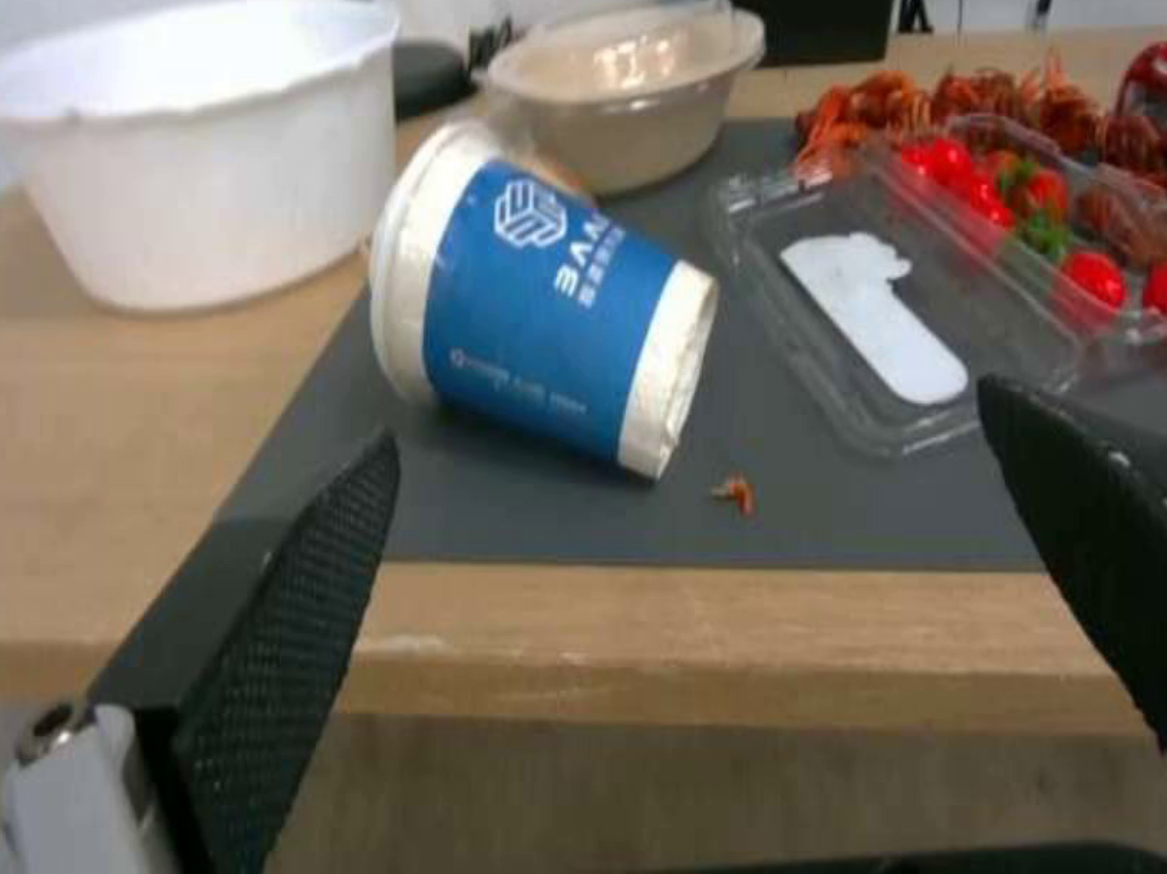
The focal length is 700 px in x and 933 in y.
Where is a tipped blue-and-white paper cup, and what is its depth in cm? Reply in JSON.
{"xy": [546, 299], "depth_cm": 25.4}
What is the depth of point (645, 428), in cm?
25.0
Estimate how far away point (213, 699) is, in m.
0.070
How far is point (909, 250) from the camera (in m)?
0.372
